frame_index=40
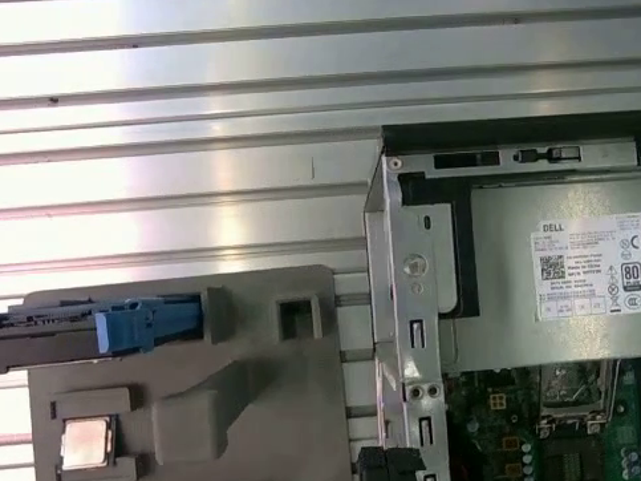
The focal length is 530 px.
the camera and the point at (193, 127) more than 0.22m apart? yes
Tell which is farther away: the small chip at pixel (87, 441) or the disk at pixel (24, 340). small chip
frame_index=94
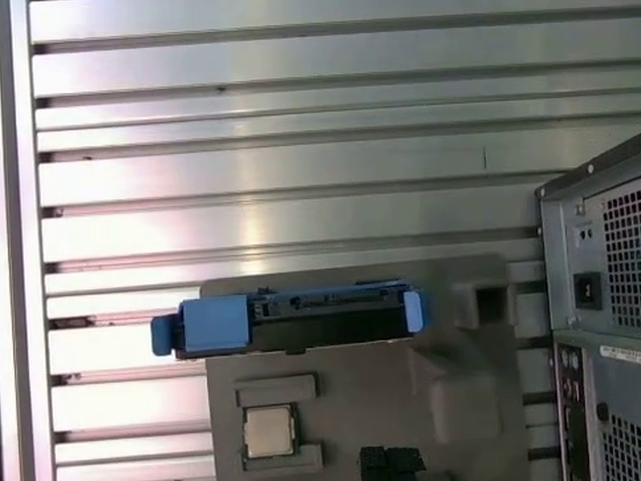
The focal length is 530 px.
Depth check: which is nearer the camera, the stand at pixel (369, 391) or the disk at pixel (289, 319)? disk
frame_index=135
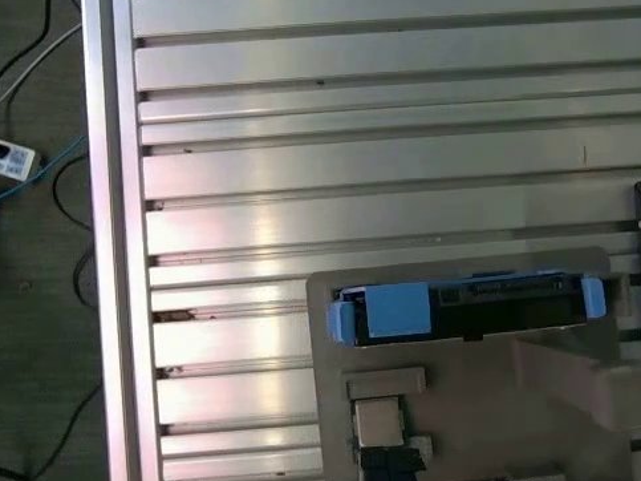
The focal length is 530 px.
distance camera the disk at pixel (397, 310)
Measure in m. 0.215
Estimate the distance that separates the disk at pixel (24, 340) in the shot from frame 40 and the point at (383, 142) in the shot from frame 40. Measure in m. 0.170
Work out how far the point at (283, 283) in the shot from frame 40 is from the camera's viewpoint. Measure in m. 0.374
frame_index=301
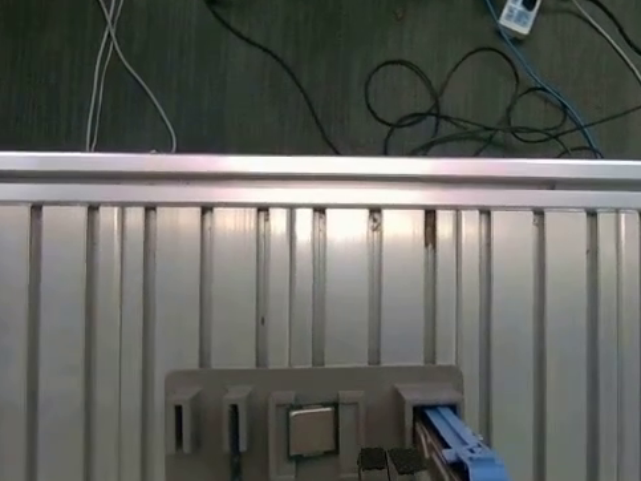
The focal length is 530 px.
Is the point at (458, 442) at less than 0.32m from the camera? yes
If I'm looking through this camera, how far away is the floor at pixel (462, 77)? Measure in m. 1.246
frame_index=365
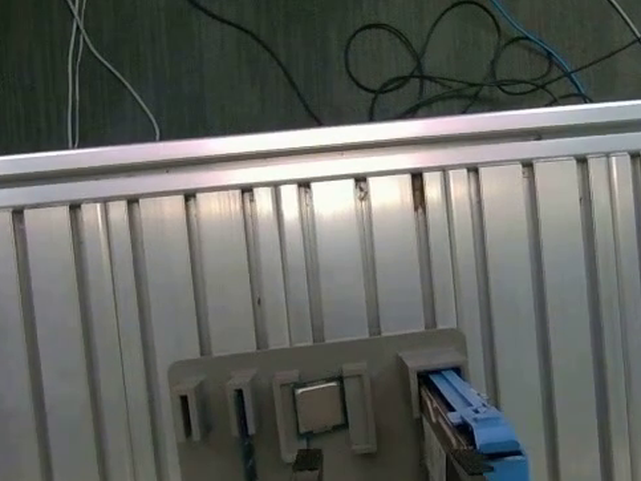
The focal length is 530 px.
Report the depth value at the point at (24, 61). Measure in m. 1.247
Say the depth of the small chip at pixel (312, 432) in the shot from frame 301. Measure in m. 0.350
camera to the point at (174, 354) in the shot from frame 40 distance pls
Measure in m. 0.368
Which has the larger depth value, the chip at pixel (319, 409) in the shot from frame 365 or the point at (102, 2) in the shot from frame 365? point at (102, 2) in the shot from frame 365
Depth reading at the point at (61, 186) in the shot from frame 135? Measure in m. 1.259
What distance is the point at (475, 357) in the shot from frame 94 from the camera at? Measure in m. 0.362
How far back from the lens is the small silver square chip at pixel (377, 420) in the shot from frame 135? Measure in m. 0.349
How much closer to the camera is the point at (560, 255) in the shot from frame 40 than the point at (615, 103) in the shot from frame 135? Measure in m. 0.165
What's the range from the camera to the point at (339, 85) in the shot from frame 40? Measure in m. 0.393
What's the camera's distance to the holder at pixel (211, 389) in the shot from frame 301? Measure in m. 0.362
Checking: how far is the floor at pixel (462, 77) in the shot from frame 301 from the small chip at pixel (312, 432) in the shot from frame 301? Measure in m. 1.087
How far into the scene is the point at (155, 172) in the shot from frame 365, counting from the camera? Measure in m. 0.383
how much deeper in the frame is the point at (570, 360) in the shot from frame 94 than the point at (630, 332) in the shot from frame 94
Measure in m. 0.052
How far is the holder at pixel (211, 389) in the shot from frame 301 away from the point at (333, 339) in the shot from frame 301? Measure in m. 0.091
